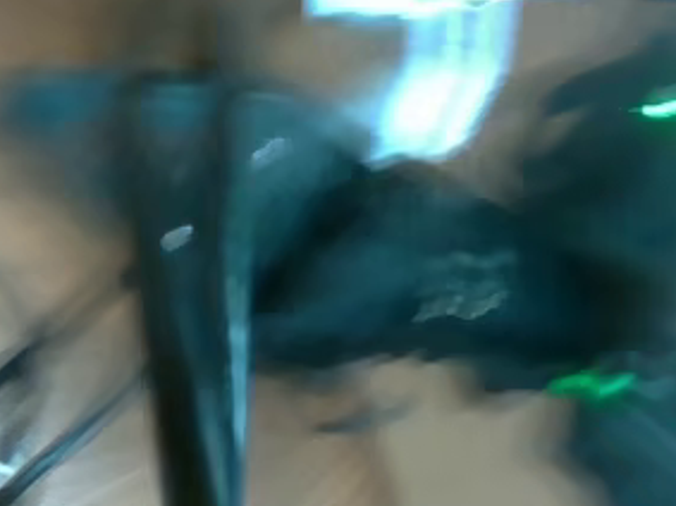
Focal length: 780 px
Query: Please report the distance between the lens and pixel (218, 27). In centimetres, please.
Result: It's 88.8 centimetres away.
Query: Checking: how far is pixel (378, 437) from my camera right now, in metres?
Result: Around 0.938 metres.
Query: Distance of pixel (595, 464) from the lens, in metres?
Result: The camera is 0.250 metres from pixel (595, 464).
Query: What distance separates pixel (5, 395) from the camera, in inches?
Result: 18.5 inches, roughly.
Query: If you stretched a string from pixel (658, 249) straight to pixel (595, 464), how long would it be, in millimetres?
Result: Around 68 millimetres.
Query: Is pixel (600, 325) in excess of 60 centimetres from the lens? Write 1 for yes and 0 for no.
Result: 0
